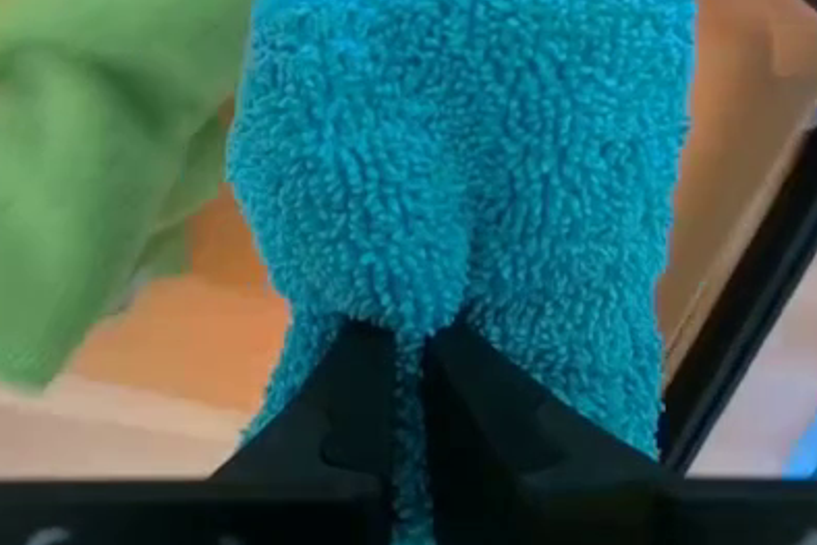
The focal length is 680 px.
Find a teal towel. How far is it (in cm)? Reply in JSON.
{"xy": [486, 162], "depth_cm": 10.0}
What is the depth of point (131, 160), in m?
0.175
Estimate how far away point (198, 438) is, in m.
0.278
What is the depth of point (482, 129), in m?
0.099
